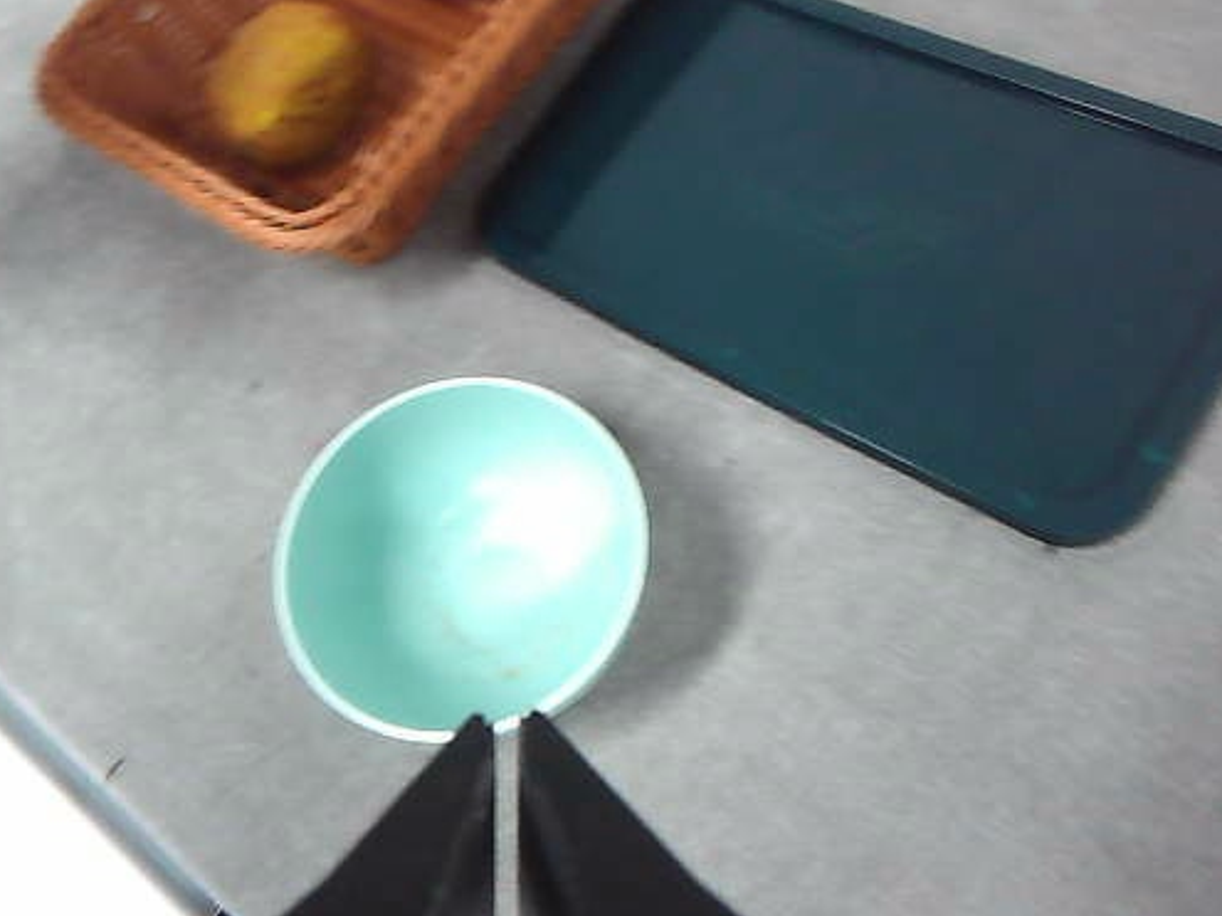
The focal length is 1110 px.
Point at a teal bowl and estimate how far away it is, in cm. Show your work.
Location: (462, 537)
Endpoints: (275, 559), (645, 559)
Size in pixels = 645 - 275 = 370 px
Actual size: about 12.3 cm
Distance = focal length * actual size / size in pixels = 1110 * 12.3 / 370 = 36.9 cm
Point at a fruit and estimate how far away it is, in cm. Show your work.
Location: (292, 77)
Endpoints: (239, 152), (338, 13)
Size in pixels = sqrt((338 - 239)^2 + (152 - 13)^2) = 171 px
Actual size: about 7.0 cm
Distance = focal length * actual size / size in pixels = 1110 * 7.0 / 171 = 45.4 cm
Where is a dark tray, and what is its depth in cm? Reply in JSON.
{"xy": [978, 262], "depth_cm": 39.3}
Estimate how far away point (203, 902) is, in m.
0.385
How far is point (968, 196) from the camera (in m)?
0.405
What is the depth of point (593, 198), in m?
0.449
